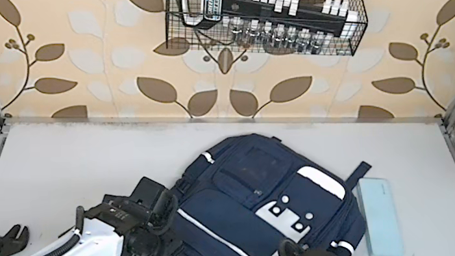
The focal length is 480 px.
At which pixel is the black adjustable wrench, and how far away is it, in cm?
(14, 241), 99.9 cm
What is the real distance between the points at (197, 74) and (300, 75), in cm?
25.0
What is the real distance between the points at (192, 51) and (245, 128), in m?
0.238
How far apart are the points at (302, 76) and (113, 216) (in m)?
0.685
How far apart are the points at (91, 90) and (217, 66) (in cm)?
32.3
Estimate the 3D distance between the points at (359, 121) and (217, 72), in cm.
41.2
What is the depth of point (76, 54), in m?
1.117
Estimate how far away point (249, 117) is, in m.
1.263
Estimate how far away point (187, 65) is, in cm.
113.9
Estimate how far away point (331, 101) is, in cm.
122.8
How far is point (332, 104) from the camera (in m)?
1.234
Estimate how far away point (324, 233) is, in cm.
96.4
